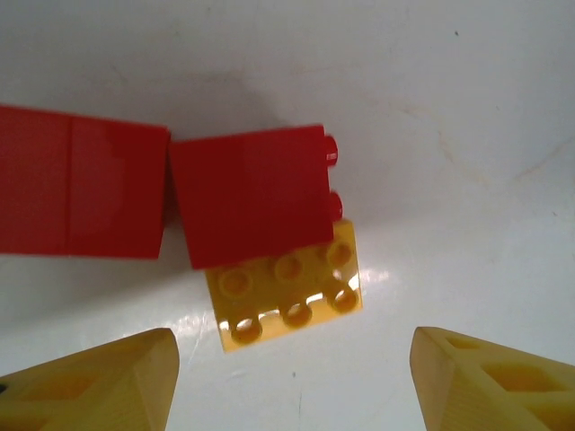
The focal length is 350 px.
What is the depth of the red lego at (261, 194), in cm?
8.8
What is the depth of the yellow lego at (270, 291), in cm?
11.0
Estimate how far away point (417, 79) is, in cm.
12.9
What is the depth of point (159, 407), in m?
0.084
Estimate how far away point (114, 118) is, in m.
0.103
